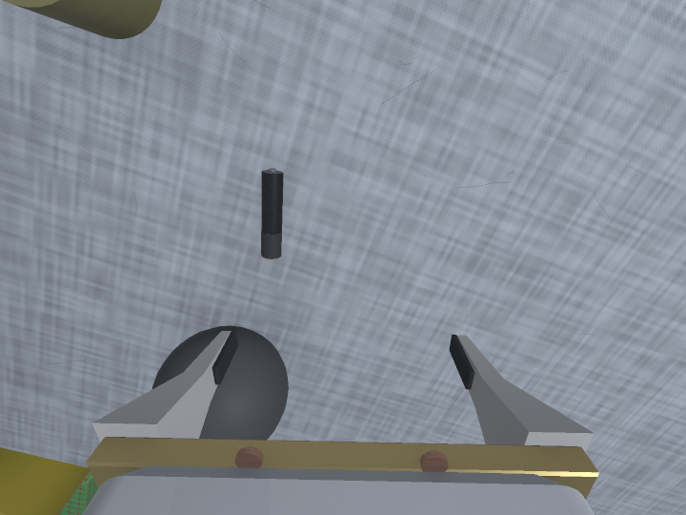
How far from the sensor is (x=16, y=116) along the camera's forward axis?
0.503ft

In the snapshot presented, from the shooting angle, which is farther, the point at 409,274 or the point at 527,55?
the point at 409,274

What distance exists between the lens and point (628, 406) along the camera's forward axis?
0.221 meters

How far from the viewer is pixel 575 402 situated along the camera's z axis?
0.220m

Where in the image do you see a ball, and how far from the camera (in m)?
(242, 386), 0.147 m

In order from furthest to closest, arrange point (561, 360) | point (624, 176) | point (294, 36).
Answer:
1. point (561, 360)
2. point (624, 176)
3. point (294, 36)

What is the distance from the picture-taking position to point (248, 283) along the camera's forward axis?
0.186 m

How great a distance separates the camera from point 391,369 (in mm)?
209

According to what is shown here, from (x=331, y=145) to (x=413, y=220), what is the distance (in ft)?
0.186

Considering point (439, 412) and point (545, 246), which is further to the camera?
point (439, 412)

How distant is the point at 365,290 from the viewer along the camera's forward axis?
18.8cm

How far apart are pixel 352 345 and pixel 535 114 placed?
0.156m

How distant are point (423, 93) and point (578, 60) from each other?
0.068m

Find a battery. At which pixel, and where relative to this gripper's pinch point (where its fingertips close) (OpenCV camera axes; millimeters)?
(272, 213), offset (-35, -49, 52)

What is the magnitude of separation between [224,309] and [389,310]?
0.098m

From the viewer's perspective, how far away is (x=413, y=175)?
0.534ft

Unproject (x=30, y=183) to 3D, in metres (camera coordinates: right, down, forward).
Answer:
(-0.159, -0.037, 0.165)

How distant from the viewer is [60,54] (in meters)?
0.143

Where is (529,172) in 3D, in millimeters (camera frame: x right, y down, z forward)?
(92, -42, 162)
